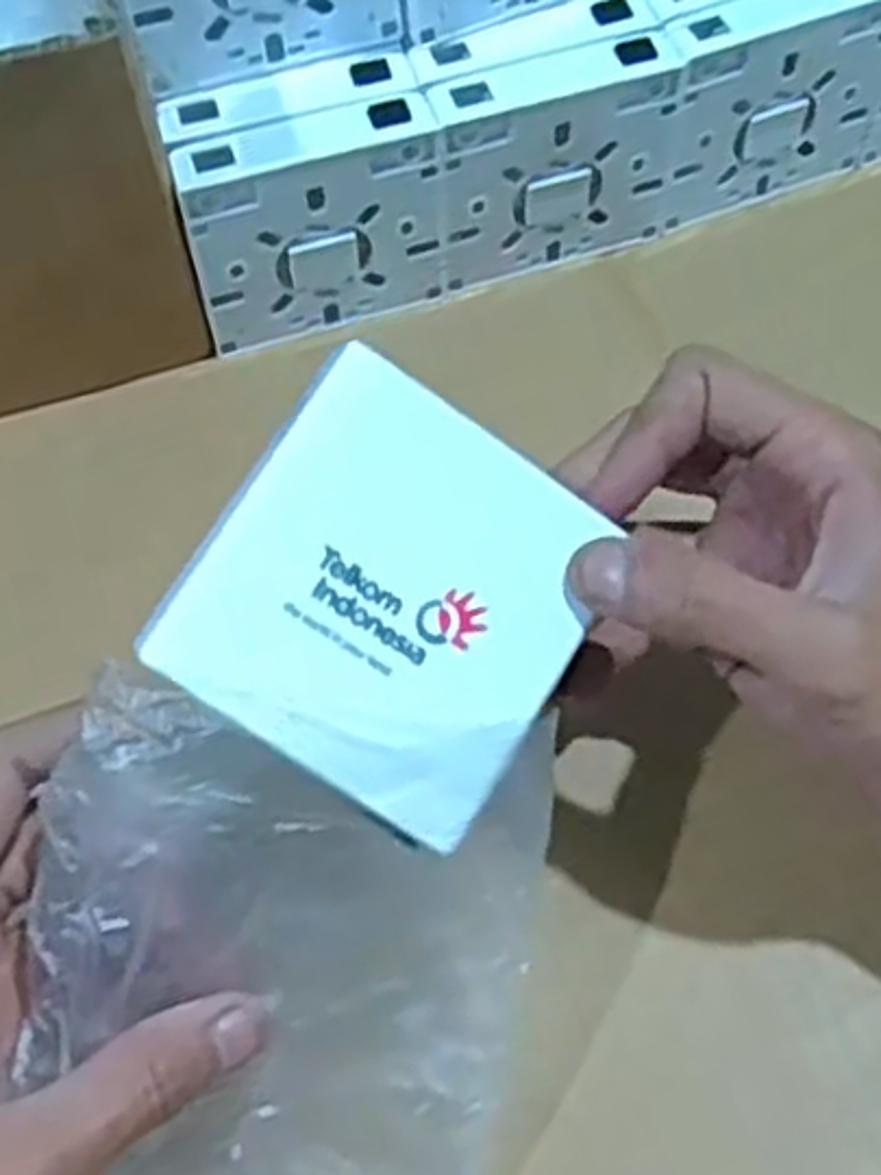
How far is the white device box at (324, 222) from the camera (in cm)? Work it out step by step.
Edge pixels: (191, 254), (439, 190)
Real span ≈ 8.8 cm
Span in pixels = √((439 − 191)² + (254 − 190)²) = 256 px
Focal length ≈ 1340 px
Distance = focal length × real span ÷ span in pixels = 1340 × 8.8 ÷ 256 = 46.1 cm
